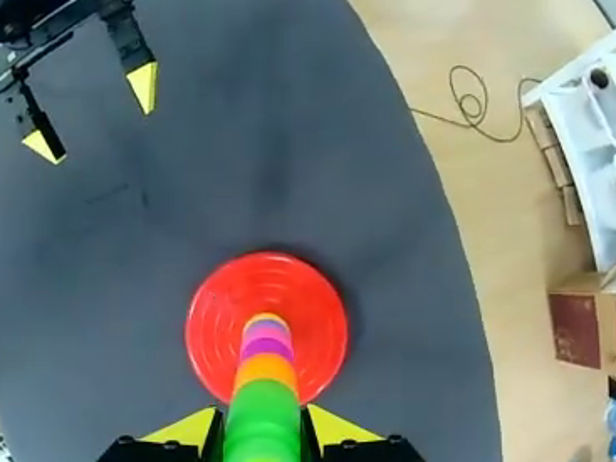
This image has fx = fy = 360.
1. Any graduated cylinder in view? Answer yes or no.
no
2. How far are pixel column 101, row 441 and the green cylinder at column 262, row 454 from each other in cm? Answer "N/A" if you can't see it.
38.1
